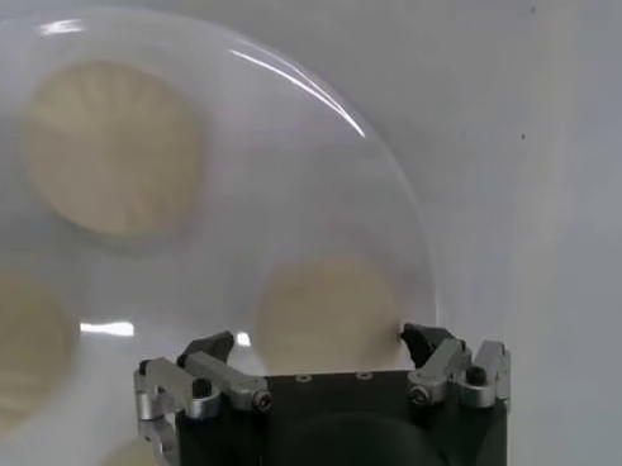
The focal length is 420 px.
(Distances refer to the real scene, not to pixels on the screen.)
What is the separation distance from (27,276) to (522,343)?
0.309 m

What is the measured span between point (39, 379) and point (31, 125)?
12.2cm

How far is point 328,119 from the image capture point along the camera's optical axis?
0.789 ft

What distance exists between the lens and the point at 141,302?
0.218 m

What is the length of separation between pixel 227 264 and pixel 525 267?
20.9 cm

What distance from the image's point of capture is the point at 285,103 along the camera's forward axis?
23.2 centimetres

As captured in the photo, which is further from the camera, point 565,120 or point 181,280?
point 565,120

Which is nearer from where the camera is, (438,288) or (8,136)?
(8,136)

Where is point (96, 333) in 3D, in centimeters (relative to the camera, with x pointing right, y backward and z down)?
(-11.1, -21.0, 5.2)

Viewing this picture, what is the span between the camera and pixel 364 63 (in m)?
0.264

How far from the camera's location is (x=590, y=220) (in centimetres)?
31.9

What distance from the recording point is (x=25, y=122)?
19.5 centimetres

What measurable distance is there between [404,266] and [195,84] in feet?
0.519

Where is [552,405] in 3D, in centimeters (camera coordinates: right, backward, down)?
(17.3, -30.0, 12.4)

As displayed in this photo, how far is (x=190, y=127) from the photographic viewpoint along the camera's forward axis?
8.55 inches

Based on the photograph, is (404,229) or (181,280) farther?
(404,229)

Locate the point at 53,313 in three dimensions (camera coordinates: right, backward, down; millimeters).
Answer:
(-128, -202, 40)

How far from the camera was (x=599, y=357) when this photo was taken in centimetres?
31.5

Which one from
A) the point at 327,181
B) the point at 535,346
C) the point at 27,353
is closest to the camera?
the point at 27,353

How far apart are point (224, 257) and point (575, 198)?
262 millimetres

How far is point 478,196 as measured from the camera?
28.8 centimetres

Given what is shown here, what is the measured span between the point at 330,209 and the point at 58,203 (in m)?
0.142

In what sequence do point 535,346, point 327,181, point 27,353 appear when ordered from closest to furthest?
point 27,353, point 327,181, point 535,346
